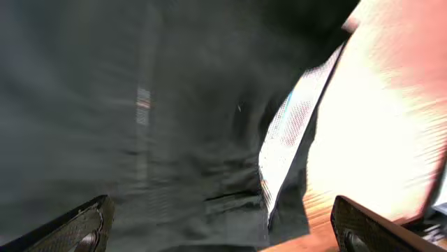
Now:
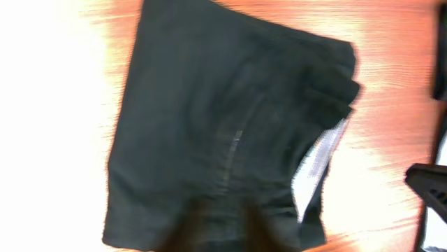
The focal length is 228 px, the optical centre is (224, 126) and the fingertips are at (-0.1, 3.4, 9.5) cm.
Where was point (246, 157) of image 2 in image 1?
[170, 131]
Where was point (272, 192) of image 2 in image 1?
[224, 176]
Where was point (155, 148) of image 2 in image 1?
out of view
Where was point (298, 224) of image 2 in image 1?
[266, 215]
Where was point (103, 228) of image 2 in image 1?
out of view
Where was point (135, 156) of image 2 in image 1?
out of view
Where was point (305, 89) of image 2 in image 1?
out of view
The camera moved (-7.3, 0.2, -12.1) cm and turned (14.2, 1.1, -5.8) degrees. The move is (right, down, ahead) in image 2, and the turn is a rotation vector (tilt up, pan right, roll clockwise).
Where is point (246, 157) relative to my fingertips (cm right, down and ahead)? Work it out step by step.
Match in image 1: (170, 131)
Lens distortion: small
With the camera's turn undone = (170, 131) rotated by (-14.2, -1.1, 5.8) degrees = (160, 183)
Shift in x = 160 - 246 = -86 px
Pixels from centre = 160 - 224 = -64 px
Depth = (focal length * move right - pixels from centre * move ahead) / shift = (228 * (-7.3) - (-64) * (-12.1)) / (-86) = (-1664.4 - 774.4) / (-86) = -2438.8 / (-86) = 28.4 cm
Right of the camera = (x - centre x) * depth / focal length = (246 - 224) * 28.4 / 228 = 2.7 cm
Down from the camera = (y - centre y) * depth / focal length = (157 - 126) * 28.4 / 228 = 3.9 cm
Offset = (right, down, depth) - fingertips = (2.7, 3.9, 28.4) - (-0.1, 3.4, 9.5) = (2.8, 0.5, 18.9) cm
Between the fingers? no
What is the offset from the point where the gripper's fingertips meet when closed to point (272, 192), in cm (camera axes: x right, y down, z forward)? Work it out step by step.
Match in image 1: (224, 176)
Lens distortion: small
With the camera's turn undone = (224, 176) rotated by (-14.2, -1.1, 5.8) degrees = (211, 239)
Shift in x = 211 - 272 = -61 px
Pixels from centre = 211 - 224 = -13 px
Depth = (focal length * move right - pixels from centre * move ahead) / shift = (228 * (-7.3) - (-13) * (-12.1)) / (-61) = (-1664.4 - 157.3) / (-61) = -1821.7 / (-61) = 29.9 cm
Right of the camera = (x - centre x) * depth / focal length = (272 - 224) * 29.9 / 228 = 6.3 cm
Down from the camera = (y - centre y) * depth / focal length = (192 - 126) * 29.9 / 228 = 8.7 cm
Offset = (right, down, depth) - fingertips = (6.3, 8.7, 29.9) - (-0.1, 3.4, 9.5) = (6.4, 5.3, 20.4) cm
Between the fingers? no
